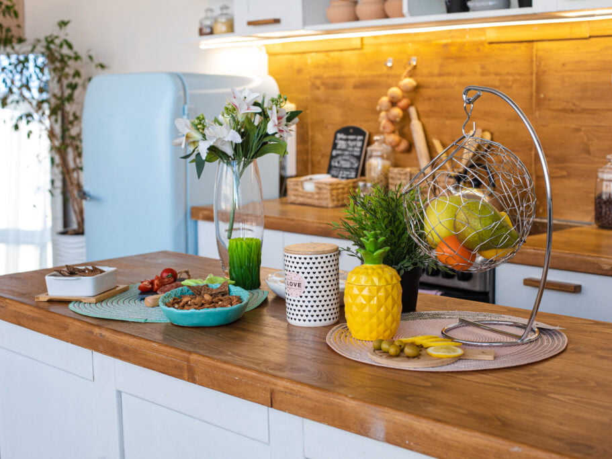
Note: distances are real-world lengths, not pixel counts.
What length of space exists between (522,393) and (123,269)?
126 cm

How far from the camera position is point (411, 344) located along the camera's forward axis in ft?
4.03

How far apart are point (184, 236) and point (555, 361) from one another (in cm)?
229

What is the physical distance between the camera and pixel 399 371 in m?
1.16

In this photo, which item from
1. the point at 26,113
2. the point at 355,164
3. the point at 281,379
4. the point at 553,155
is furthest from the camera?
the point at 26,113

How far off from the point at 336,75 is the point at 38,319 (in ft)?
7.54

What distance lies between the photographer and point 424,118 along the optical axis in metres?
3.25

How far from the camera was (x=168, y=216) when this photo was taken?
3.21 metres

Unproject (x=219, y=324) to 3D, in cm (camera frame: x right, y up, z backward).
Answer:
(-18, -19, -144)

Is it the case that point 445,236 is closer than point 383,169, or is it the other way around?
point 445,236

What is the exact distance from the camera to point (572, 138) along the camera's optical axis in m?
2.81

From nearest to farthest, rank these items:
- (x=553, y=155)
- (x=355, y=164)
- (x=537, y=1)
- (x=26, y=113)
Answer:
(x=537, y=1), (x=553, y=155), (x=355, y=164), (x=26, y=113)

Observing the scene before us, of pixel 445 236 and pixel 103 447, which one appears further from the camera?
pixel 103 447

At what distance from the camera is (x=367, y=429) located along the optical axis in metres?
1.04

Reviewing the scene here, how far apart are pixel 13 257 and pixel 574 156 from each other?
11.6ft

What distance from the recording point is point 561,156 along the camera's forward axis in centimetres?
285

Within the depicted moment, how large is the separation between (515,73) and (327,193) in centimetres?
93

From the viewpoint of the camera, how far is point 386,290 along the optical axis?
4.16ft

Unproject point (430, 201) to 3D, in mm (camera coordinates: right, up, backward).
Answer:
(229, 51, -1313)

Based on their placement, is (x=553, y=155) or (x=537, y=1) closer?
(x=537, y=1)

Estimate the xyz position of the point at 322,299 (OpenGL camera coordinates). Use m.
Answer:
(0.03, -0.14, -1.42)

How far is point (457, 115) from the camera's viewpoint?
3.13m

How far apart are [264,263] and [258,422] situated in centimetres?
184
